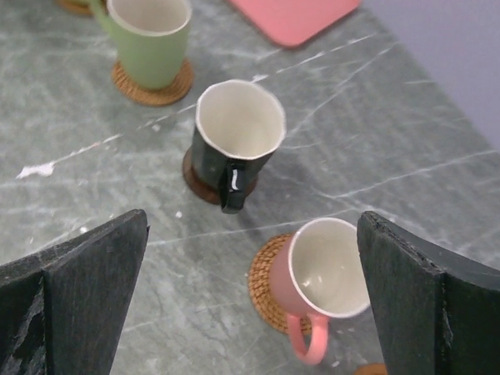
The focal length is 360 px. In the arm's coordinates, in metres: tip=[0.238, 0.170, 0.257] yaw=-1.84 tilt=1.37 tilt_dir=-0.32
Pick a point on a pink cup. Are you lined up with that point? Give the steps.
Pink cup: pixel (327, 271)
Where the gripper would land, going straight down: (196, 304)
Gap right in the image ≈ 0.125 m
Gap up in the image ≈ 0.031 m
Image right, in the arm's axes = (cos(yaw), sin(yaw)) = (cos(-1.84), sin(-1.84)) = (-0.266, -0.964)
Image up, in the arm's axes = (-sin(yaw), cos(yaw)) = (0.964, -0.266)
Move = gap right · image right + gap up · image up = 0.125 · (-0.266, -0.964) + 0.031 · (0.964, -0.266) = (-0.003, -0.129) m
New position = tip + move = (0.238, 0.170) + (-0.003, -0.129) = (0.235, 0.041) m
Distance to move = √((-0.003)² + (-0.129)²) = 0.129 m
Lined up (within 0.02 m)? 0.129 ≥ 0.02, so no
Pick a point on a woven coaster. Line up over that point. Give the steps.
Woven coaster: pixel (264, 283)
Where the gripper would land, going straight down: (196, 304)
Gap right in the image ≈ 0.068 m
Gap up in the image ≈ 0.023 m
Image right, in the arm's axes = (cos(yaw), sin(yaw)) = (cos(-1.84), sin(-1.84)) = (-0.266, -0.964)
Image up, in the arm's axes = (-sin(yaw), cos(yaw)) = (0.964, -0.266)
Move = gap right · image right + gap up · image up = 0.068 · (-0.266, -0.964) + 0.023 · (0.964, -0.266) = (0.004, -0.072) m
New position = tip + move = (0.238, 0.170) + (0.004, -0.072) = (0.242, 0.098) m
Distance to move = √(0.004² + (-0.072)²) = 0.072 m
Lined up to begin with (within 0.02 m)? 0.072 ≥ 0.02, so no
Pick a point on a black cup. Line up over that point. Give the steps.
Black cup: pixel (237, 133)
Where the gripper would land, going straight down: (196, 304)
Gap right in the image ≈ 0.023 m
Gap up in the image ≈ 0.166 m
Image right, in the arm's axes = (cos(yaw), sin(yaw)) = (cos(-1.84), sin(-1.84)) = (-0.266, -0.964)
Image up, in the arm's axes = (-sin(yaw), cos(yaw)) = (0.964, -0.266)
Move = gap right · image right + gap up · image up = 0.023 · (-0.266, -0.964) + 0.166 · (0.964, -0.266) = (0.154, -0.066) m
New position = tip + move = (0.238, 0.170) + (0.154, -0.066) = (0.392, 0.104) m
Distance to move = √(0.154² + (-0.066)²) = 0.168 m
Lined up to begin with (within 0.02 m)? 0.168 ≥ 0.02, so no
